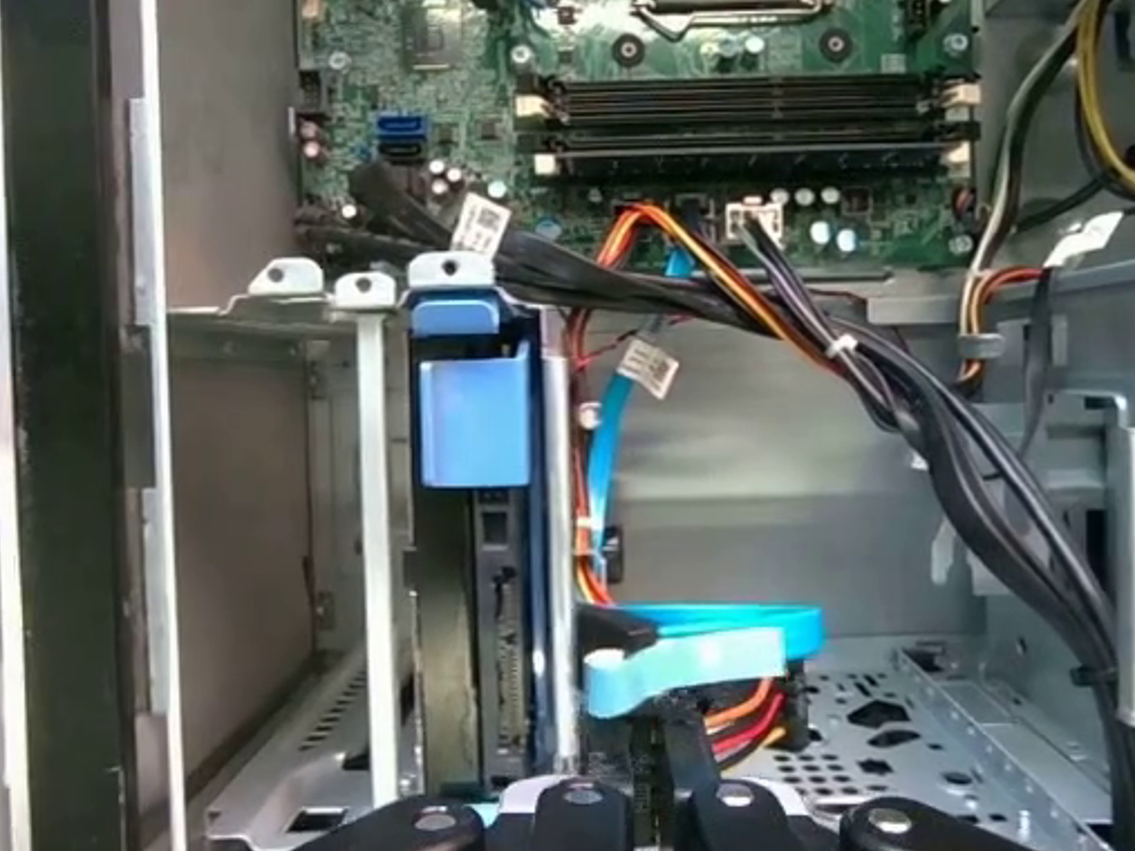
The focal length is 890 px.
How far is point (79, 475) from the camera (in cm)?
16.7
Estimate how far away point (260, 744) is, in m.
0.25
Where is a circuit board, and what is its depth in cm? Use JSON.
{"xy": [397, 45], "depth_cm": 32.2}
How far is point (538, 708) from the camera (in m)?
0.19
